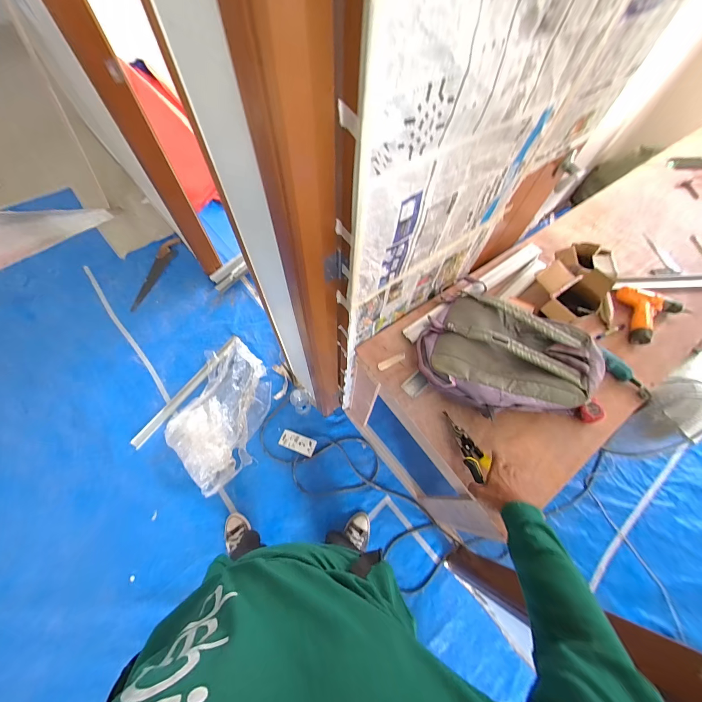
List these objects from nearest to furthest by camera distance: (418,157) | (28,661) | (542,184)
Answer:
1. (418,157)
2. (542,184)
3. (28,661)

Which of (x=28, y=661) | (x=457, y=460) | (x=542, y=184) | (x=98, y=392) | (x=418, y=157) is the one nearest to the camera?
(x=418, y=157)

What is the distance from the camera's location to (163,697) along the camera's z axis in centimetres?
20.6

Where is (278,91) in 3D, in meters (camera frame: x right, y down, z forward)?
(-0.070, -0.250, 0.291)

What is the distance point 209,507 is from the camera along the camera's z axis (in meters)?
1.291

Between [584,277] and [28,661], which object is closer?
[584,277]

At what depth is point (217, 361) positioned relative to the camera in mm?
1564

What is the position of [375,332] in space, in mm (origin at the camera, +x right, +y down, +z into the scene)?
(73, -54, 904)

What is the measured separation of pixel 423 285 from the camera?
2.808ft

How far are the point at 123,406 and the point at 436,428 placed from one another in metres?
1.481

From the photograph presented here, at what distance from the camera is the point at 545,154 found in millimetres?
689

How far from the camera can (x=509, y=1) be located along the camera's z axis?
34.1 cm

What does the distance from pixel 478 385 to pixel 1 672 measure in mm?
1865

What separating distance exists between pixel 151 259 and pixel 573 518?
2532 millimetres

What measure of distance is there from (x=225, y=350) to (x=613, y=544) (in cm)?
189.8

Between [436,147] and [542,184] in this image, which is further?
[542,184]

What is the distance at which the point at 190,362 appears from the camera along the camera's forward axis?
158.1cm

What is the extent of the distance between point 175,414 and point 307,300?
3.855 ft

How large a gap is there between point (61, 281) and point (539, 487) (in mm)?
2460

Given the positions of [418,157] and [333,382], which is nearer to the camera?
[418,157]

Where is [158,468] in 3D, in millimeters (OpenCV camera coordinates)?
(-863, 526, 1360)

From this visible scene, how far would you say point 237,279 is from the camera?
1.744 m

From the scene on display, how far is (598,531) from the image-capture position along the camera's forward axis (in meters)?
1.211
